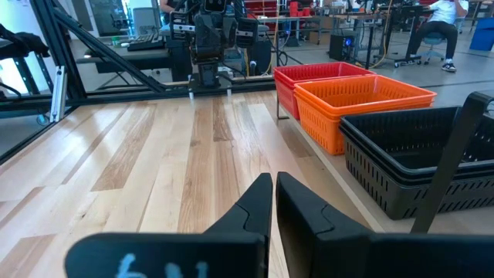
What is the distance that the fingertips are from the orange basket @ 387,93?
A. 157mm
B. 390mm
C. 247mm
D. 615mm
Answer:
B
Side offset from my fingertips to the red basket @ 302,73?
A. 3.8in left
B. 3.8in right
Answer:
B
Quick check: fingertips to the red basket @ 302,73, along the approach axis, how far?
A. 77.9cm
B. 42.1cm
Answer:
B
